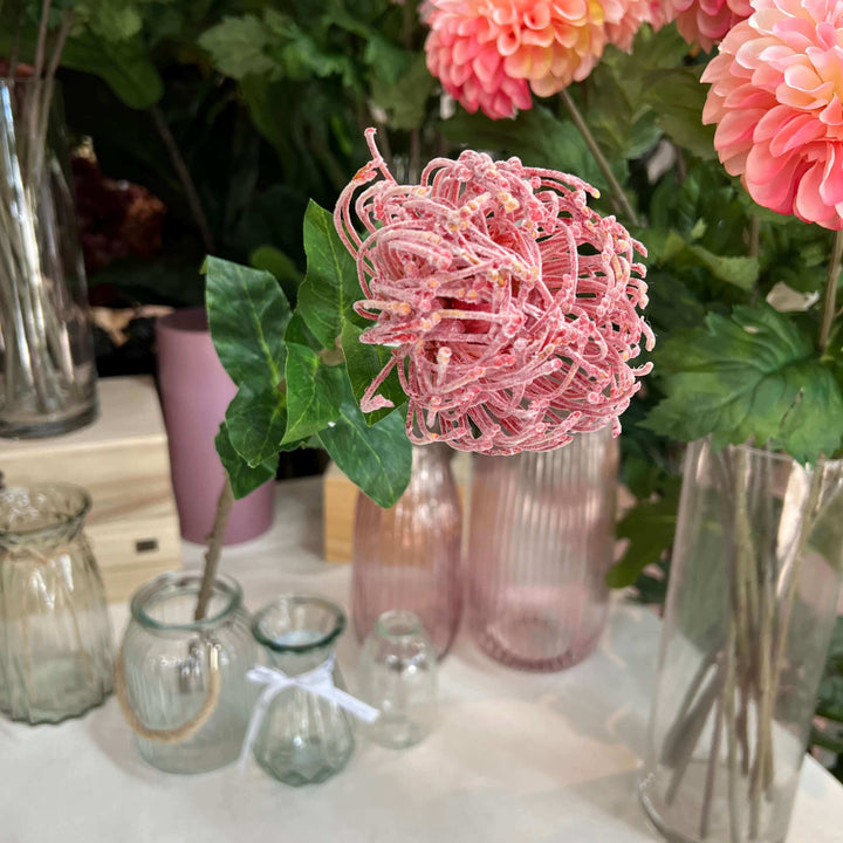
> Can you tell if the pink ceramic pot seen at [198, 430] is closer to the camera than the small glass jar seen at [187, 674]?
no
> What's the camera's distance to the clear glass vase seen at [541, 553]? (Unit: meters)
0.875 m
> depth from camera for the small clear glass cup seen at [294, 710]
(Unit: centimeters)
80.9 cm
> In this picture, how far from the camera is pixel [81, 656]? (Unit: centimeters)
84.2 cm
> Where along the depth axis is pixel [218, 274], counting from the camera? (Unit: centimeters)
62.8 cm
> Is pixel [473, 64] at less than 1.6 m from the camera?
yes
